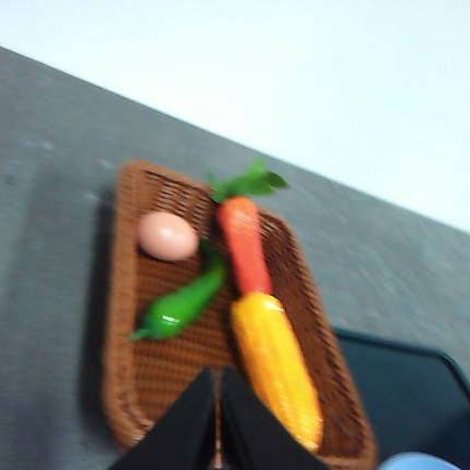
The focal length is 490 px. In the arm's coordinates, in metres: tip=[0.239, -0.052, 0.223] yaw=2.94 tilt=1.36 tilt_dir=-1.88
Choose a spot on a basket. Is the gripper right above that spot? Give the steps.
Basket: at (144, 381)
Spot straight below the gripper: below the picture
Error right in the picture ≈ 0.029 m
Error up in the picture ≈ 0.160 m
Picture right, in the arm's axes = (cos(yaw), sin(yaw)) = (cos(2.94), sin(2.94)) = (-0.980, 0.200)
Picture up, in the arm's axes = (-sin(yaw), cos(yaw)) = (-0.200, -0.980)
Move = error right × picture right + error up × picture up = 0.029 × (-0.980, 0.200) + 0.160 × (-0.200, -0.980) = (-0.060, -0.151) m
New position = tip + move = (0.239, -0.052) + (-0.060, -0.151) = (0.179, -0.203) m
Distance to move = √((-0.060)² + (-0.151)²) = 0.162 m
Lined up (within 0.02 m)? 0.162 ≥ 0.02, so no
